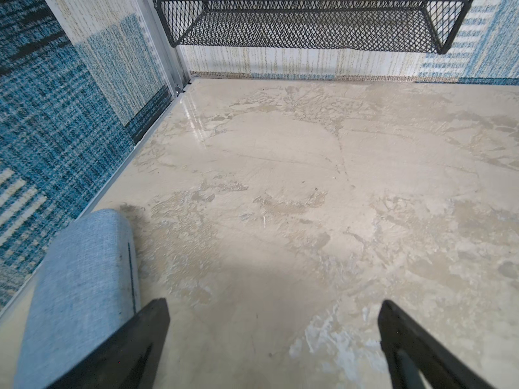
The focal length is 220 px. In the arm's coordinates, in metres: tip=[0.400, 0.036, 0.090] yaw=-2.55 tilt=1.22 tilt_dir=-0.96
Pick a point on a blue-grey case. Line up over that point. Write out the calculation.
Blue-grey case: pixel (83, 286)
Where the gripper would land: (276, 347)
Gap right in the picture ~ -0.125 m
Gap up in the picture ~ 0.029 m
Picture right, in the arm's axes = (cos(yaw), sin(yaw)) = (cos(-2.55), sin(-2.55)) = (-0.830, -0.558)
Picture up, in the arm's axes = (-sin(yaw), cos(yaw)) = (0.558, -0.830)
Move = gap right * picture right + gap up * picture up = -0.125 * (-0.830, -0.558) + 0.029 * (0.558, -0.830) = (0.120, 0.046) m
Target = tip + move = (0.400, 0.036) + (0.120, 0.046) = (0.520, 0.082) m
Length of the move = sqrt(0.120**2 + 0.046**2) = 0.129 m
Lined up to begin with (within 0.02 m)? 0.129 >= 0.02, so no
